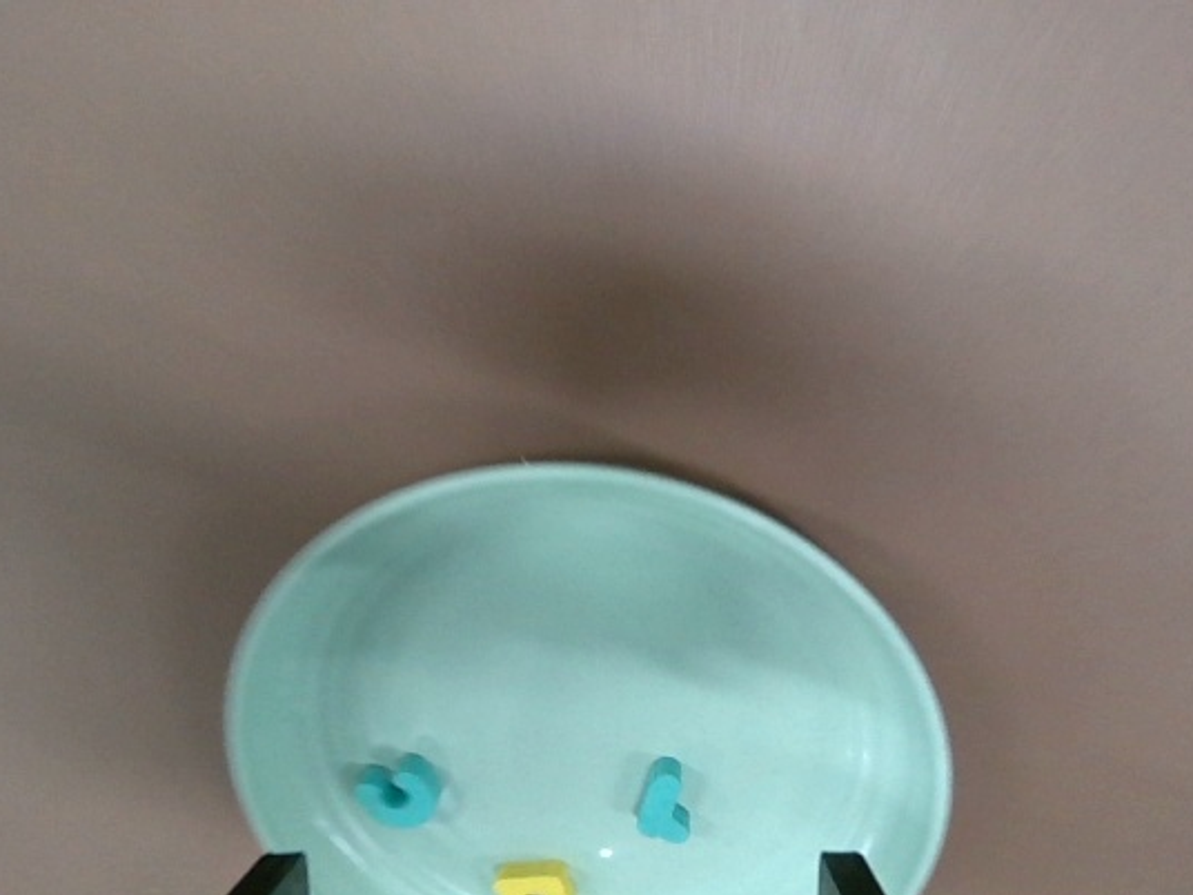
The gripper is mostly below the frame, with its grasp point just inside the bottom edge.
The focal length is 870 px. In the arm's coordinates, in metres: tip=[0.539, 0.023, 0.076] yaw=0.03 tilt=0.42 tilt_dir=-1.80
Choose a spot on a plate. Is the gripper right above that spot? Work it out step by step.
Plate: at (553, 633)
Going straight down, the gripper lands at: (616, 626)
Error right in the picture: about -0.017 m
Error up in the picture: about -0.003 m
Picture right, in the arm's axes = (cos(yaw), sin(yaw)) = (cos(0.03), sin(0.03)) = (1.000, 0.030)
Picture up, in the arm's axes = (-sin(yaw), cos(yaw)) = (-0.030, 1.000)
Move = error right * picture right + error up * picture up = -0.017 * (1.000, 0.030) + (-0.003) * (-0.030, 1.000) = (-0.017, -0.004) m
Target = tip + move = (0.539, 0.023) + (-0.017, -0.004) = (0.522, 0.019) m
Distance to move = sqrt((-0.017)^2 + (-0.004)^2) = 0.017 m
Lined up (within 0.02 m)? 0.017 < 0.02, so yes
